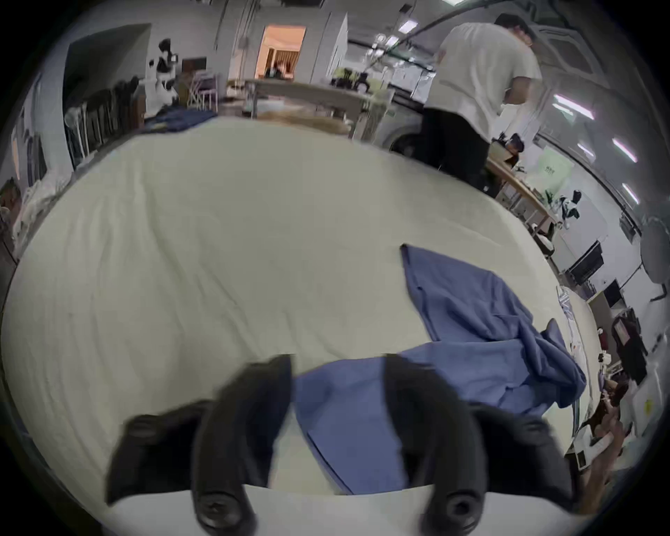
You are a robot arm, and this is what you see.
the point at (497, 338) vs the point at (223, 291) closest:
The point at (223, 291).
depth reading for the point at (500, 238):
50.0 cm.
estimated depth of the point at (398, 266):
27.4 cm.
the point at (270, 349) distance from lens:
16.4 cm.
